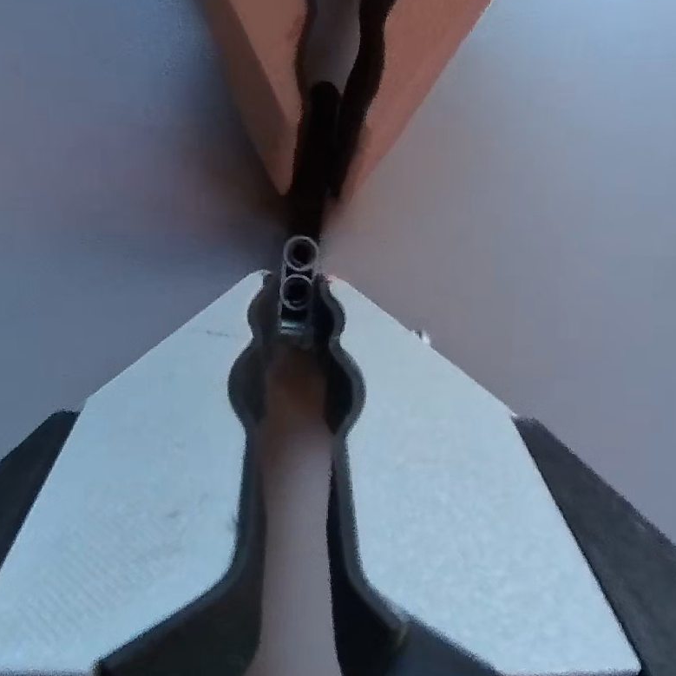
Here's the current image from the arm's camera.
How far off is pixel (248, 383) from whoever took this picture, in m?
About 0.112 m.

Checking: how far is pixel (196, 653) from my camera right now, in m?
About 0.068 m.

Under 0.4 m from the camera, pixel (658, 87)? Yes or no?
Yes.

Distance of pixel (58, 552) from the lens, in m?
About 0.073 m.

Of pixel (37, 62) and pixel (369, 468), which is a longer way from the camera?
Pixel (37, 62).

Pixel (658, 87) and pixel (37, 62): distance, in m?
About 0.152 m.

